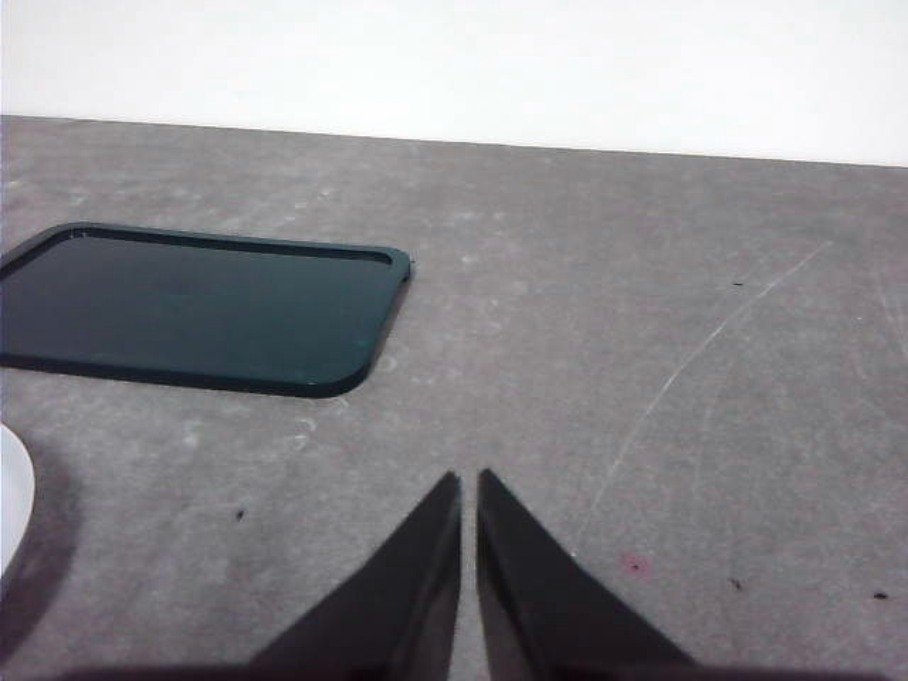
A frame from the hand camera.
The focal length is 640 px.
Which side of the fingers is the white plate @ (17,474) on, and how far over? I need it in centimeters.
18.2 cm to the left

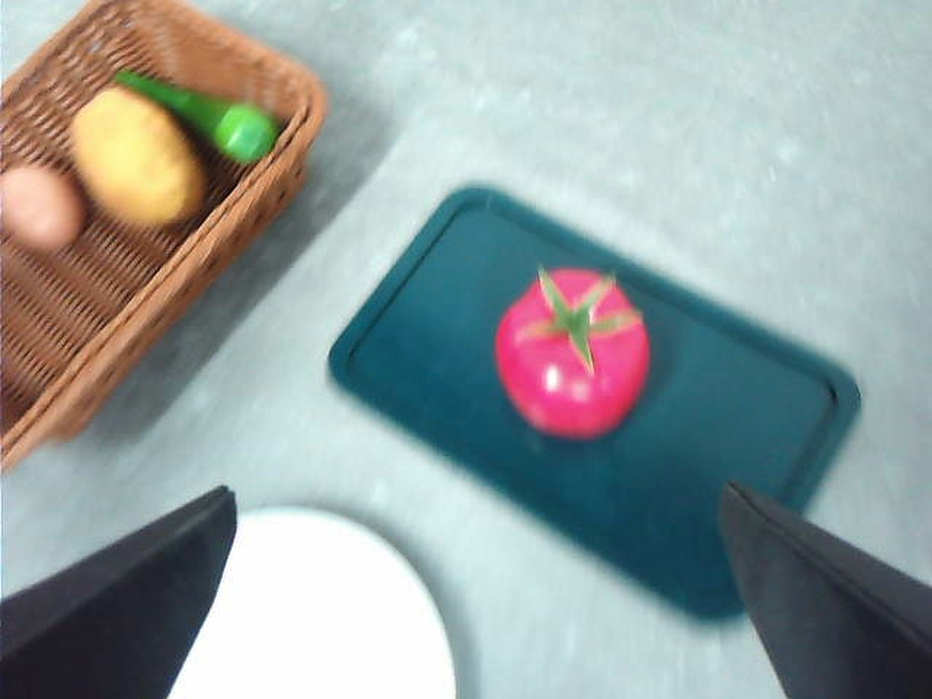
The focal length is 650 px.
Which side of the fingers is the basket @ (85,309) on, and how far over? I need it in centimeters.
24.6 cm to the left

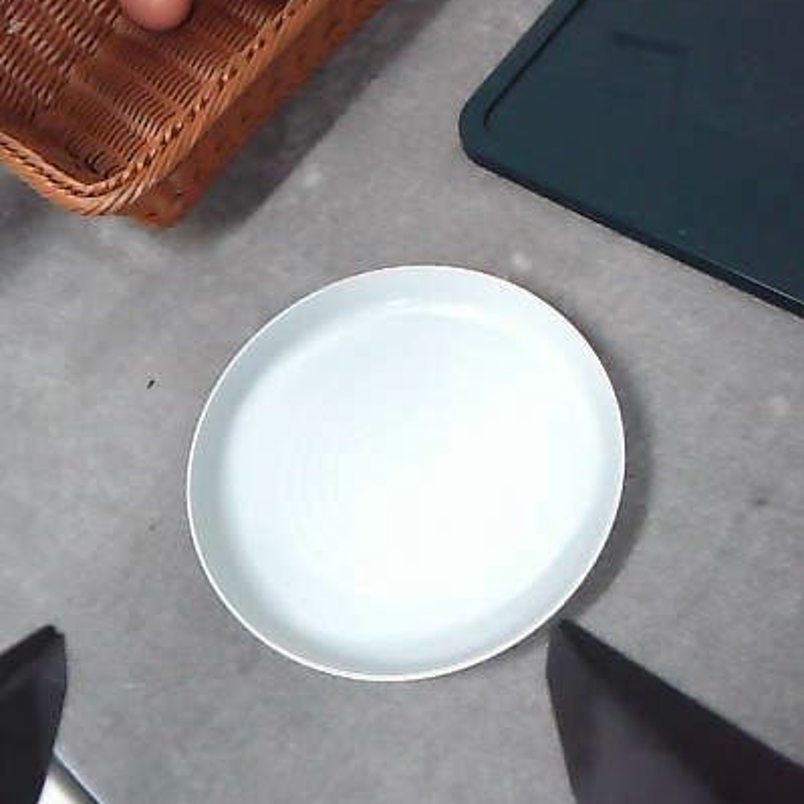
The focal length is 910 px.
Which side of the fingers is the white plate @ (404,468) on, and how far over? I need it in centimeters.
4.2 cm to the right

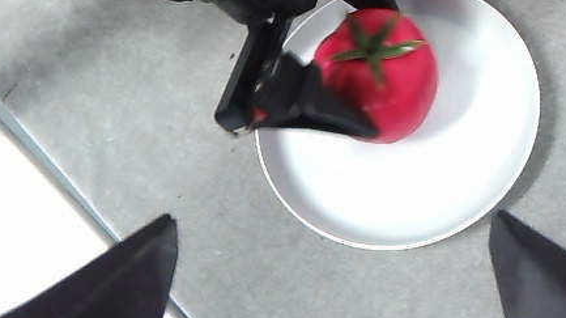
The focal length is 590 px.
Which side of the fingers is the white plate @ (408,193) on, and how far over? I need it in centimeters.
4.6 cm to the right

